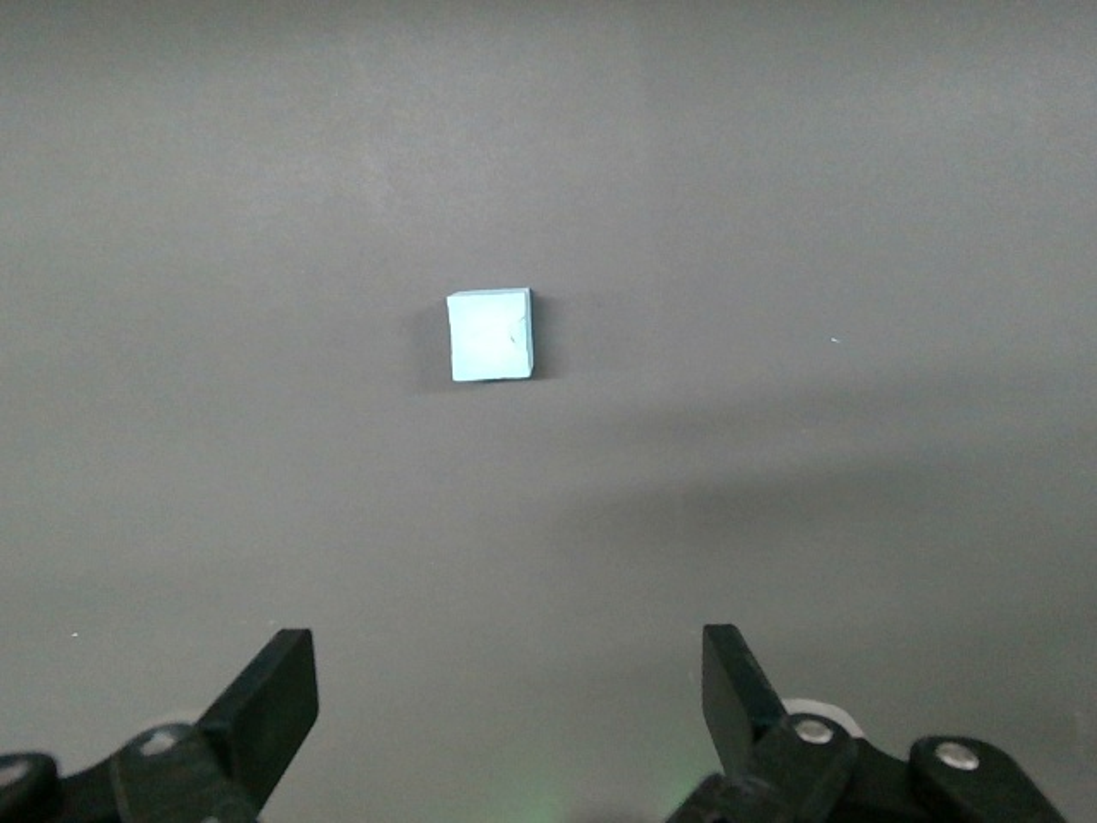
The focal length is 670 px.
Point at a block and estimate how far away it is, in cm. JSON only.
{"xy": [489, 318], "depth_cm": 49.0}
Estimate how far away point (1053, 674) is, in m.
0.607
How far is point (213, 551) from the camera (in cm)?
59.5
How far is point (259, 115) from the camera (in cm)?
50.9
